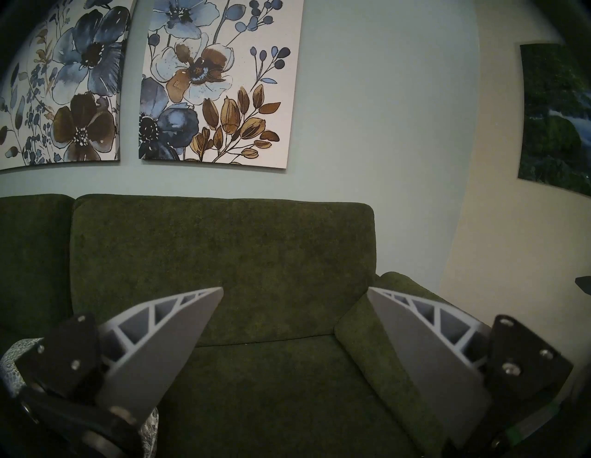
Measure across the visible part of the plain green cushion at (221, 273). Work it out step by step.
Real size: about 43.6 cm
Edge pixels: (220, 344), (224, 199)
Size in the image = sqrt((224 - 220)^2 + (344 - 199)^2) = 145 px
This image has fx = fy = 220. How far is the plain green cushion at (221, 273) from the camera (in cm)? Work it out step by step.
Depth = focal length * real size / size in the image = 220 * 43.6 / 145 = 66.2 cm
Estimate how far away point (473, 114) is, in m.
1.20
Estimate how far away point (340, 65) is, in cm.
93.4
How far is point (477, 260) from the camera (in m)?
1.26
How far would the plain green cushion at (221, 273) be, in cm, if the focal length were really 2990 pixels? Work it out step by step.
Depth = focal length * real size / size in the image = 2990 * 43.6 / 145 = 899.1 cm
